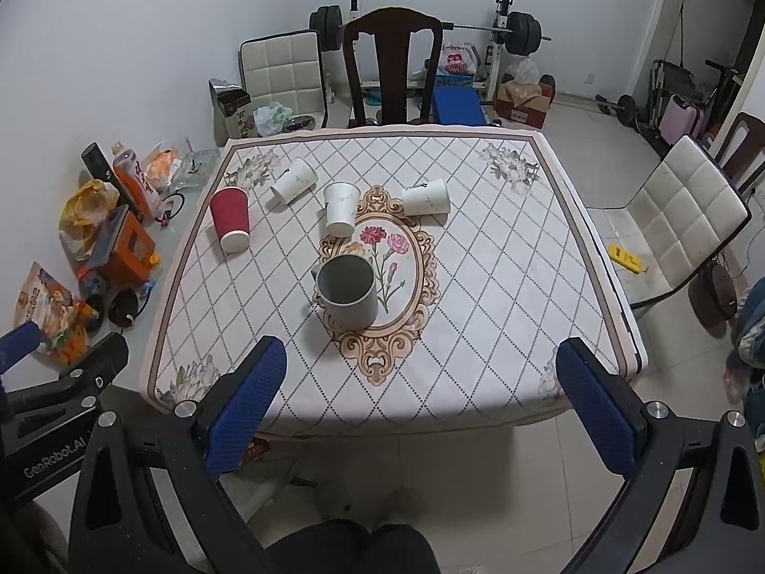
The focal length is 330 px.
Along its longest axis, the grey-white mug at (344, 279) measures 12.0 centimetres.
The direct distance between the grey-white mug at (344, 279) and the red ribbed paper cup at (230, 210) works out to 30.4 centimetres.
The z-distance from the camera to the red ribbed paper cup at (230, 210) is 56.4 centimetres.
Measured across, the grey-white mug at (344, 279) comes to 8.0 centimetres.
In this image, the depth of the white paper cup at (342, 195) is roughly 60.2 centimetres.
